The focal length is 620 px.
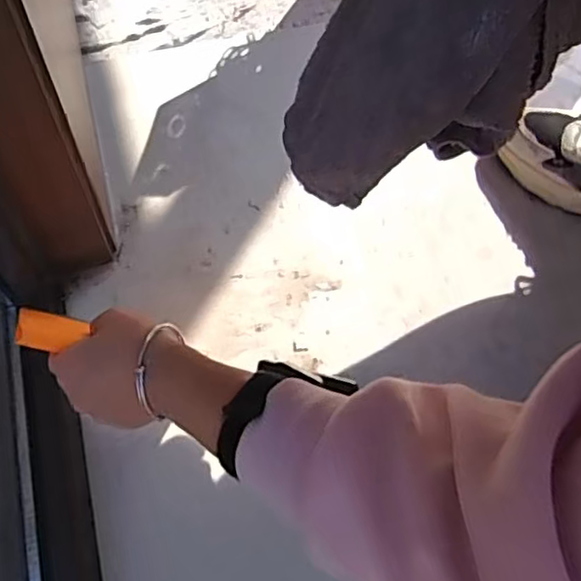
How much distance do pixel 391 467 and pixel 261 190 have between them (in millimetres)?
399

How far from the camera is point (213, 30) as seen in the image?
73.5 centimetres

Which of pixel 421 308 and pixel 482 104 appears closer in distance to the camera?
pixel 482 104

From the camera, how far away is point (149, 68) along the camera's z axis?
687 millimetres

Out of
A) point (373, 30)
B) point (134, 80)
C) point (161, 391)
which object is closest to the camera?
point (373, 30)

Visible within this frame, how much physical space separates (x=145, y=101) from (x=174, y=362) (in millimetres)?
393

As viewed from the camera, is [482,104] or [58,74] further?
[58,74]

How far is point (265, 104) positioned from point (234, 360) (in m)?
0.29

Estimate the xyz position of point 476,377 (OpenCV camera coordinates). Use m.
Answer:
(0.172, 0.077, 0.610)

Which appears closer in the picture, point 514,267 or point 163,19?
point 514,267

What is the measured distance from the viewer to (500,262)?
64.7cm

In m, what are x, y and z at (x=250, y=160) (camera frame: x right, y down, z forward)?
(-0.044, -0.141, 0.654)

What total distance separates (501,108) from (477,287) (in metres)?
0.30

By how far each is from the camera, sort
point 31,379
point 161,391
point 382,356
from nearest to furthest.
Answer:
point 161,391, point 31,379, point 382,356

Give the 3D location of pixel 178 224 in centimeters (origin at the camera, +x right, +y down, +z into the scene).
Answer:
(-11.6, -6.9, 62.7)

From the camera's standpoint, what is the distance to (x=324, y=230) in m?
0.63

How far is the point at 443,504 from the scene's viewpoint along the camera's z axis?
0.932 ft

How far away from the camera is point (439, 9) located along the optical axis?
319 millimetres

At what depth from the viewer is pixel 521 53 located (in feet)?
1.10

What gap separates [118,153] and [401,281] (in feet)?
1.07

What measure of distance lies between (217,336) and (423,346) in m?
0.20

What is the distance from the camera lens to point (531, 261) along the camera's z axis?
0.65 m

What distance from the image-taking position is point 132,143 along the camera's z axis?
25.60 inches
